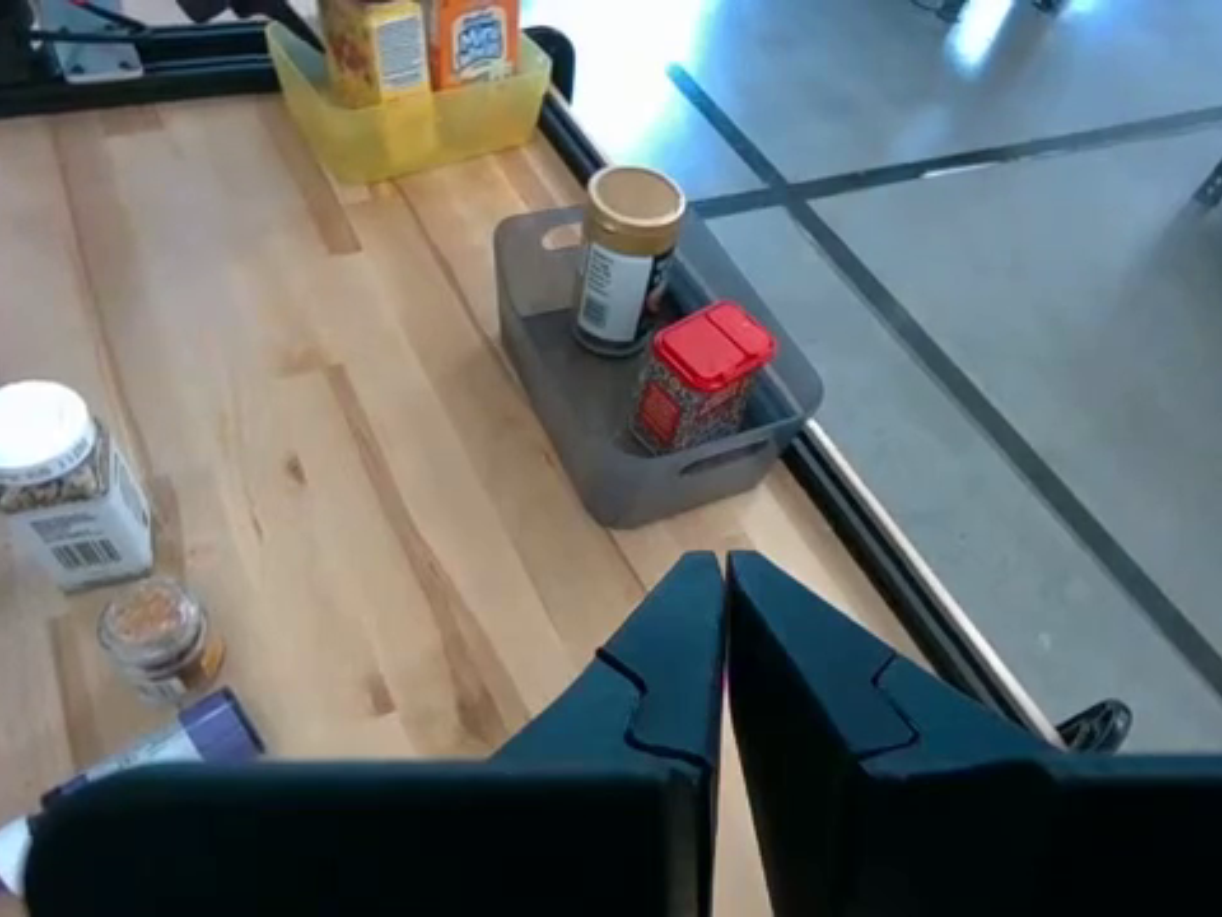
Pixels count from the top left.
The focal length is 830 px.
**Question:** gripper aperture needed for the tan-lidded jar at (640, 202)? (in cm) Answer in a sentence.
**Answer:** Side to side, the width of the tan-lidded jar at (640, 202) is about 5.0 cm.

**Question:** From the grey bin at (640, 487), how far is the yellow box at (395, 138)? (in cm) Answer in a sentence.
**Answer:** The straight-line distance between the grey bin at (640, 487) and the yellow box at (395, 138) is 35.2 cm.

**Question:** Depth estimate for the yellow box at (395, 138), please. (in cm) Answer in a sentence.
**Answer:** The yellow box at (395, 138) appears at a camera distance of 61.0 cm.

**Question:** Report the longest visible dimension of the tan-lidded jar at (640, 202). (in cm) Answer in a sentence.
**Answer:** Lengthwise, the tan-lidded jar at (640, 202) comes in at around 11.6 cm.

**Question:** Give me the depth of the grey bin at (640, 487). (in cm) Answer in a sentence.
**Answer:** The camera sees the grey bin at (640, 487) at a depth of 44.8 cm.

